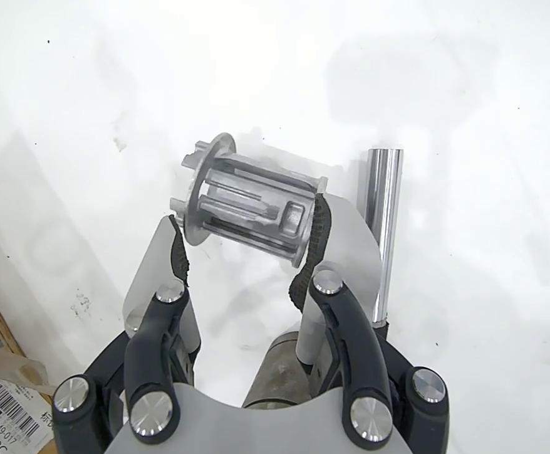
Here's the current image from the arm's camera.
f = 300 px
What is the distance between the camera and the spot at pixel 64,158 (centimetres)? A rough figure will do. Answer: 21
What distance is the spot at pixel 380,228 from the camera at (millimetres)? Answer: 146
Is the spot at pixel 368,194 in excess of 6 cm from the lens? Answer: yes
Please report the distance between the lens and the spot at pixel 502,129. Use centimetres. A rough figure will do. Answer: 13
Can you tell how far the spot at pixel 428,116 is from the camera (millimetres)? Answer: 141
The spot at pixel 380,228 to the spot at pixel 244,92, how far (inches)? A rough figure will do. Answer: 4
